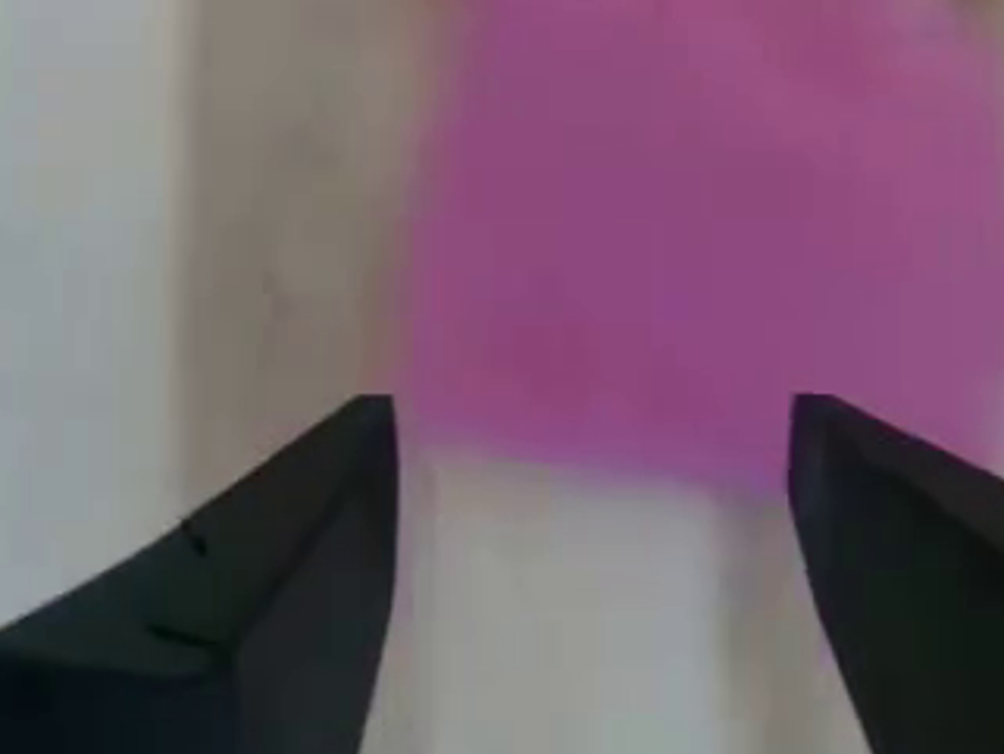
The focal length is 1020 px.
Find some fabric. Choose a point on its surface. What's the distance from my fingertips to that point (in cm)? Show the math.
Where the fingertips would meet: at (608, 449), depth ≈ 10.9 cm
Fabric: at (717, 236), depth ≈ 17.1 cm
Forward = object depth − fingertip depth = 17.1 − 10.9 = 6.2 cm
Right of the fingertips ≈ 2.5 cm
Down from the fingertips ≈ -2.5 cm
Straight-line distance = √(forward² + right² + down²) = √(6.2² + 2.5² + (-2.5)²) = 7.1 cm
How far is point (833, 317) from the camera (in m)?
0.17
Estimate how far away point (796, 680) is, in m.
0.18
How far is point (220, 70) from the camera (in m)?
0.17
